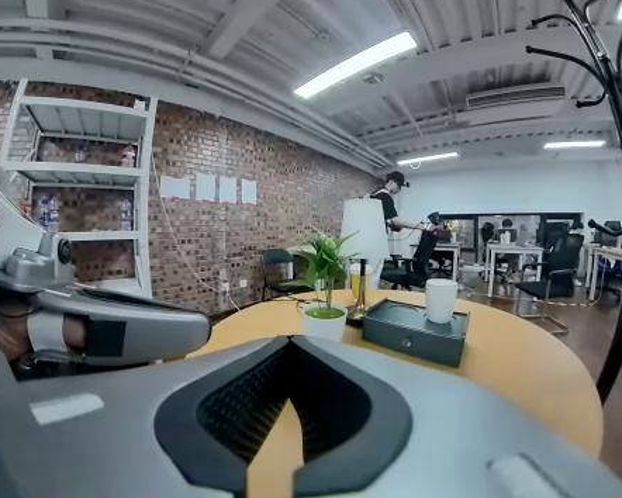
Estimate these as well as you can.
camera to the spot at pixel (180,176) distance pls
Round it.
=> About 1.8 m
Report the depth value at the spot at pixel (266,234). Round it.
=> About 2.7 m
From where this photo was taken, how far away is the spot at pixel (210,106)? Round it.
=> About 2.0 m
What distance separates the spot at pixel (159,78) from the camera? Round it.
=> About 1.5 m
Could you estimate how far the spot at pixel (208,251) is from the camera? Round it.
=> About 2.2 m
